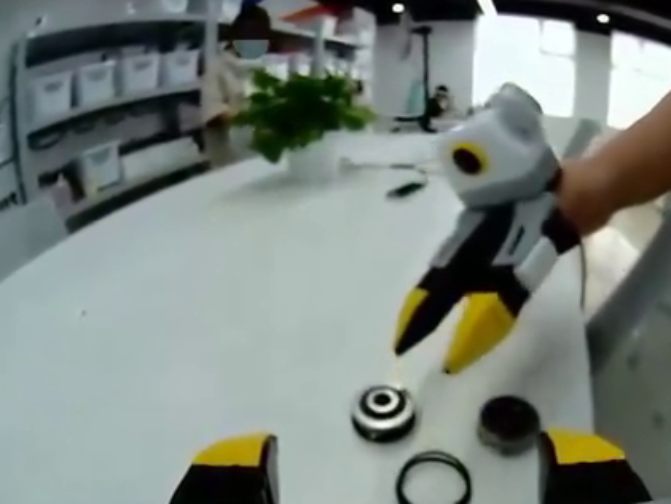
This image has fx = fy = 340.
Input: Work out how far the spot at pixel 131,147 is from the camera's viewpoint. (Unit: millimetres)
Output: Approx. 2139 mm
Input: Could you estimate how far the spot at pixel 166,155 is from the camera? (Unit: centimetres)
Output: Approx. 227.6 cm
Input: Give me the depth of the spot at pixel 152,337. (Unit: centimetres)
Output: Approx. 32.9 cm
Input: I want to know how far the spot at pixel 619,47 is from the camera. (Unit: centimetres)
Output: Approx. 297.6 cm
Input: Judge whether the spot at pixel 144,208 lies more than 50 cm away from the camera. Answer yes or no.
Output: Yes
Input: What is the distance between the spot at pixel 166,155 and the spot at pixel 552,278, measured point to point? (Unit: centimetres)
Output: Approx. 259.4 cm
